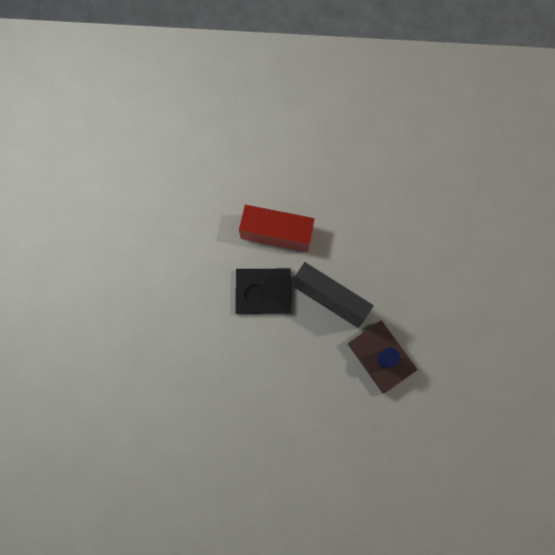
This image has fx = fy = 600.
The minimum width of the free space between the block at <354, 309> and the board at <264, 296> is 5 mm.
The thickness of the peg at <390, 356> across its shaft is 29 mm.
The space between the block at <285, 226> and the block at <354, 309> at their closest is 39 mm.
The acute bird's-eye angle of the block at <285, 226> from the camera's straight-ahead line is 75°.
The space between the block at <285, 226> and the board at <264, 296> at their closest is 36 mm.
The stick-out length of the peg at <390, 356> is 37 mm.
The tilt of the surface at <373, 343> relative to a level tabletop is 0°.
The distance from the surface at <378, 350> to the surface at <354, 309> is 90 mm.
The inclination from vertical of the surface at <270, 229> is 90°.
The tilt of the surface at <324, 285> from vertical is 89°.
